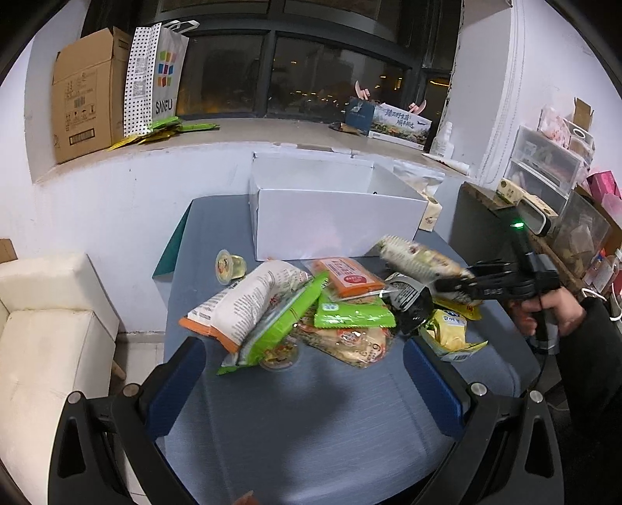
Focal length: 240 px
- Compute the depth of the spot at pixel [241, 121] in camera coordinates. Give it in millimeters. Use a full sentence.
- The spot at pixel [241, 121] lies at roughly 734 millimeters from the camera.
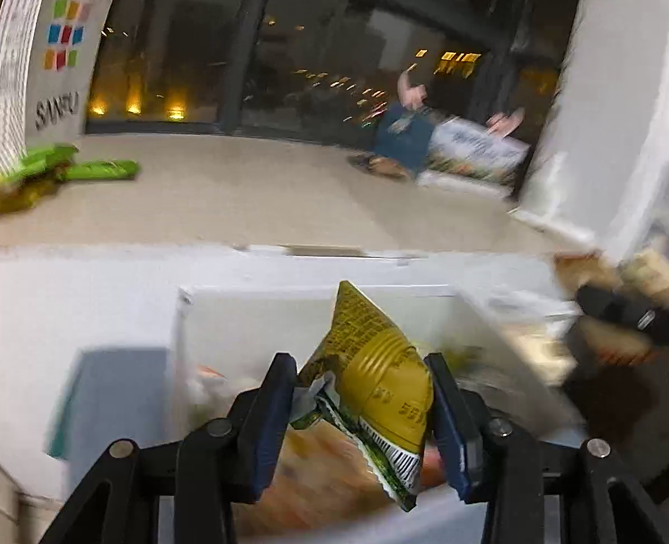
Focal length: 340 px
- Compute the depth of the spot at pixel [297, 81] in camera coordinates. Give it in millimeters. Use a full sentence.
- The spot at pixel [297, 81] lies at roughly 733 millimeters from the camera.
